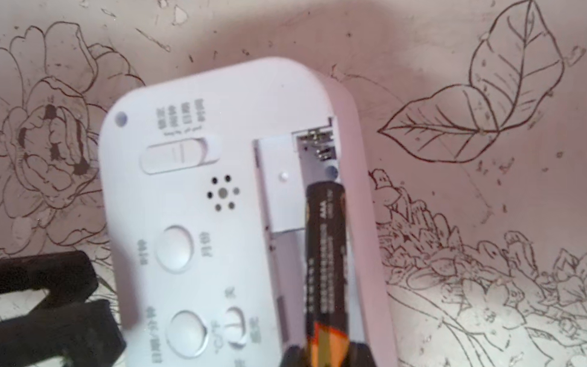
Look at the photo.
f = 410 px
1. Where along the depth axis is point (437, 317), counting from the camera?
I'd estimate 0.147 metres.
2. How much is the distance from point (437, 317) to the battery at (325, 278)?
Roughly 0.075 metres in a straight line.
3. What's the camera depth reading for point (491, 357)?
0.143 metres, roughly.
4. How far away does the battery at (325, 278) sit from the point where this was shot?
That's 0.092 metres.
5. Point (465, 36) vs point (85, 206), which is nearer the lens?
I'd say point (465, 36).
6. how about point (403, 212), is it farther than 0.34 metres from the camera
No
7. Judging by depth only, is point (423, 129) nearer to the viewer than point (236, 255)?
No
